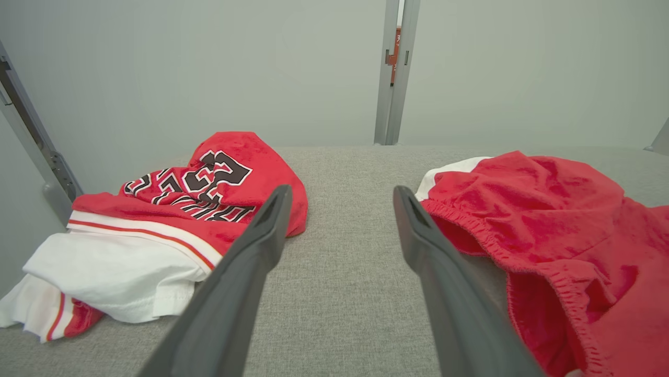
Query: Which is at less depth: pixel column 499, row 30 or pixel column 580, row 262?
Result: pixel column 580, row 262
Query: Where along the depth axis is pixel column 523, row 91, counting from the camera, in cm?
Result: 71.7 cm
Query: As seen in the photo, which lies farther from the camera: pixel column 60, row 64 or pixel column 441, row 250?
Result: pixel column 60, row 64
